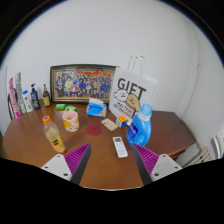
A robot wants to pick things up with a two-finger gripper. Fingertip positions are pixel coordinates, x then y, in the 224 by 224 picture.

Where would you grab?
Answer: [[41, 126], [55, 123]]

